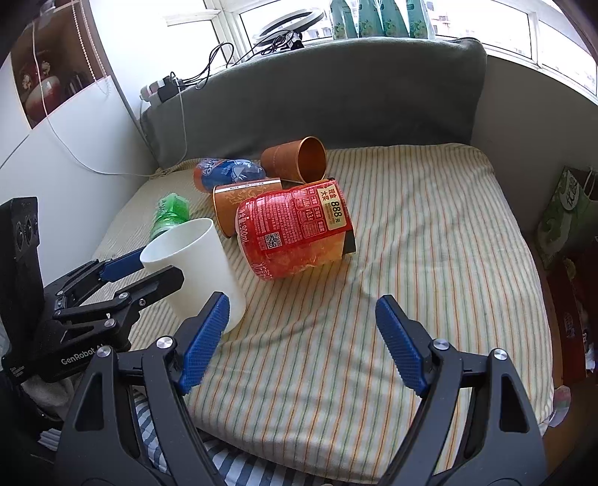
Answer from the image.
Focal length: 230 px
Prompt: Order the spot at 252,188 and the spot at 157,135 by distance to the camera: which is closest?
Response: The spot at 252,188.

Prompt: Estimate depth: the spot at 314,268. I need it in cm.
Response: 23.4 centimeters.

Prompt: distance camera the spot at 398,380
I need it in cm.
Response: 14.1 centimeters.

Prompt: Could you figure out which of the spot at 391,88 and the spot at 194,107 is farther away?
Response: The spot at 194,107.

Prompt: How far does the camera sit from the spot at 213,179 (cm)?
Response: 32.8 centimeters.

